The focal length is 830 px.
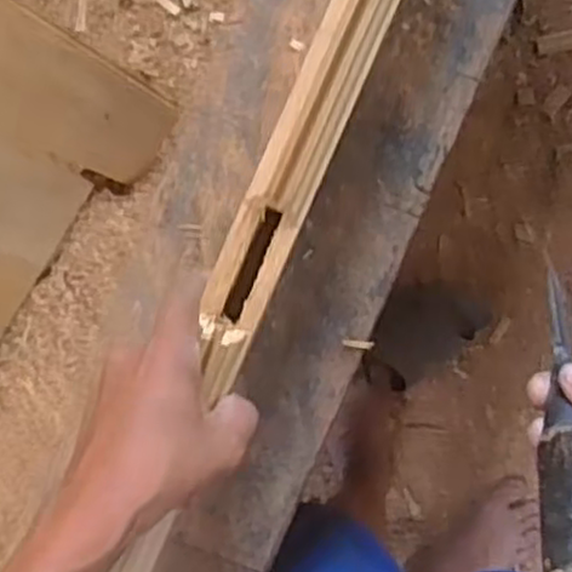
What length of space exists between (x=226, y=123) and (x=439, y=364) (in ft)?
2.360

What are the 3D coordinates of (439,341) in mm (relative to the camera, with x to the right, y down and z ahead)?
(225, 80, 1208)

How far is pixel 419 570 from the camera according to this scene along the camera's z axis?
114.7 cm

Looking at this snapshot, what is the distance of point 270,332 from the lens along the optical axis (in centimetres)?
58.9

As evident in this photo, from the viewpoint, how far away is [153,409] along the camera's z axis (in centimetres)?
44.7

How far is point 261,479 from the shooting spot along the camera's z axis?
59.3cm

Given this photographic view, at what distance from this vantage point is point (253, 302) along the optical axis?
494 millimetres

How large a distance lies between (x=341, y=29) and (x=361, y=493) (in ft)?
2.349

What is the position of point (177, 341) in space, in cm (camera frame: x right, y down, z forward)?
(-5.8, 3.0, 46.4)

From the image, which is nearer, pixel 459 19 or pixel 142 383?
pixel 142 383

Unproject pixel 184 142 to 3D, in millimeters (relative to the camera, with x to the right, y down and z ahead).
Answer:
(-70, -101, 586)

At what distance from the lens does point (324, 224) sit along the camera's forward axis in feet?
1.903

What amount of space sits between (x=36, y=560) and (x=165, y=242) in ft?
0.797

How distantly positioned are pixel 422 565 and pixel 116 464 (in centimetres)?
82.5

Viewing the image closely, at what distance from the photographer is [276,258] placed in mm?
489

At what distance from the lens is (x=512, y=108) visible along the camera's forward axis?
116.2 cm

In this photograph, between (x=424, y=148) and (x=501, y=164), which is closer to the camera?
(x=424, y=148)

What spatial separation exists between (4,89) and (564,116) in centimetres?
76.8

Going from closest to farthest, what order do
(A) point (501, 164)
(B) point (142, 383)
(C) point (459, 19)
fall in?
(B) point (142, 383) → (C) point (459, 19) → (A) point (501, 164)

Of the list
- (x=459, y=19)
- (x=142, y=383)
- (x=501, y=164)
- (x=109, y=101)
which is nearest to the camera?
(x=142, y=383)

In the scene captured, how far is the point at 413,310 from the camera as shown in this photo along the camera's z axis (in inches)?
47.96

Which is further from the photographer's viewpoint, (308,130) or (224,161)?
(224,161)
